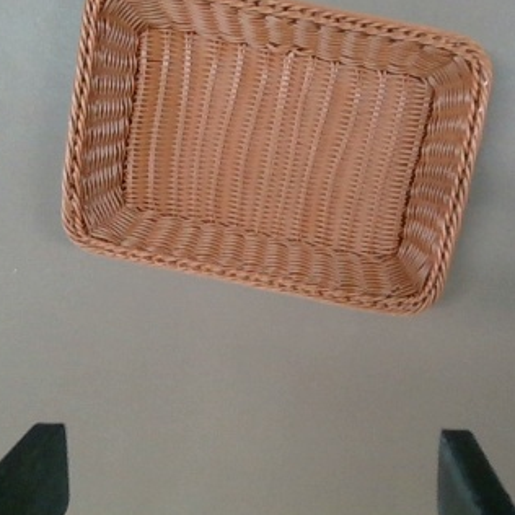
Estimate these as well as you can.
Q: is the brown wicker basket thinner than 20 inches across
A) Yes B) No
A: A)
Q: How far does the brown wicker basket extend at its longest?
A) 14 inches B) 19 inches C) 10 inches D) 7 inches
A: A)
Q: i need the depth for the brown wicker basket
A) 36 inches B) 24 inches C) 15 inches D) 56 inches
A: B)
